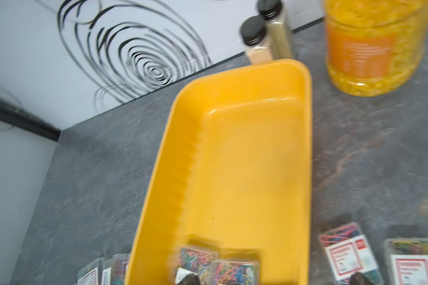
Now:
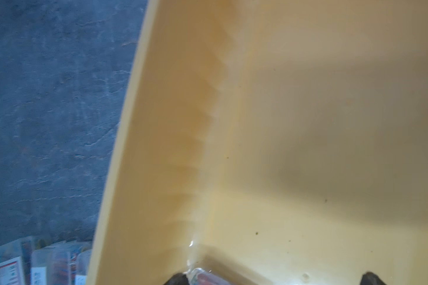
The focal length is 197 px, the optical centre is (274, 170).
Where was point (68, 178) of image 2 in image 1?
[123, 223]
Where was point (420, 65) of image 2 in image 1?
[269, 129]
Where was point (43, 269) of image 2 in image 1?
[109, 269]
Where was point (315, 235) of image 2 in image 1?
[239, 211]
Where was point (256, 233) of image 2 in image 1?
[213, 219]
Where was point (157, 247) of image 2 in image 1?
[165, 234]
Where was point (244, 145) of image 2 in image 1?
[205, 180]
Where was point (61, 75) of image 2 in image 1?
[124, 174]
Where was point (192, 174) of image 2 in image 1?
[183, 199]
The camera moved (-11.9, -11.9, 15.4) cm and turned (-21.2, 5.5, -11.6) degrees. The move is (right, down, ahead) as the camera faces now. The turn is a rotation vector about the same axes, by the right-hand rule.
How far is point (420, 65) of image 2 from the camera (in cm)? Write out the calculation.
Same point in image 1: (269, 129)
Lens distortion: small, but non-square pixels can throw off triangulation
Depth by eye ≈ 14.2 cm
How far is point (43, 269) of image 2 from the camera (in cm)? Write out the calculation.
Same point in image 1: (109, 269)
Lens distortion: small, but non-square pixels can throw off triangulation
Depth by eye ≈ 18.5 cm
